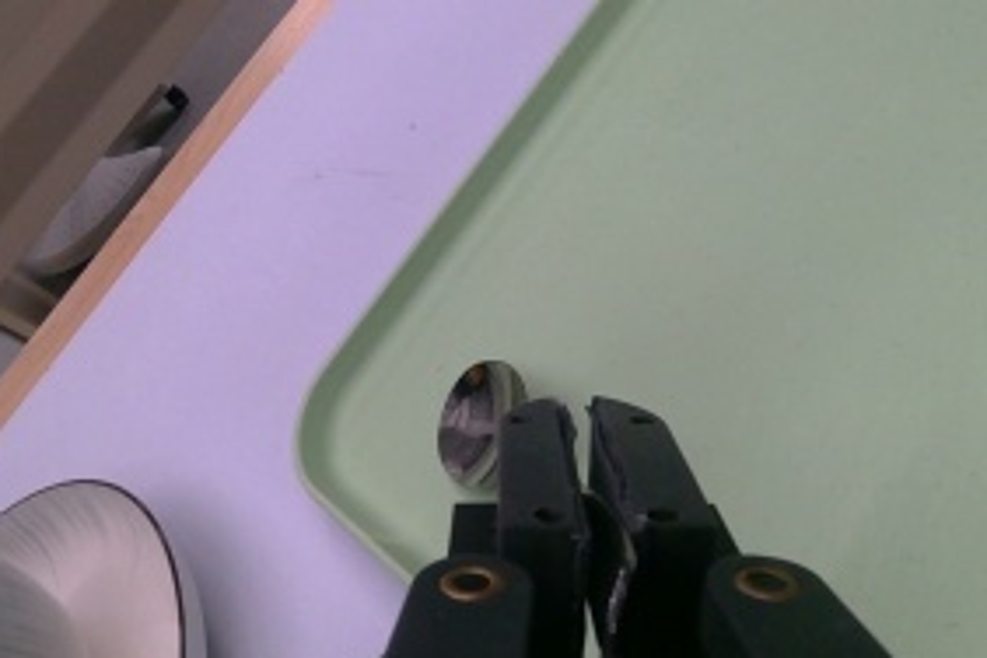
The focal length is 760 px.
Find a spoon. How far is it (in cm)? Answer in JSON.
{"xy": [481, 421], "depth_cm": 21.2}
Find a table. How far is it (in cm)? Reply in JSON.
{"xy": [281, 225], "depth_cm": 33.5}
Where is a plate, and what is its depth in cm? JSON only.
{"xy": [131, 586], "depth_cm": 26.2}
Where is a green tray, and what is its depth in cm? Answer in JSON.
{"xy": [981, 264], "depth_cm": 17.6}
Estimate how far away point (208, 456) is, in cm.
29.0
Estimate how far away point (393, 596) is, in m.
0.219
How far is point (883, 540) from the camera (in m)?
0.161
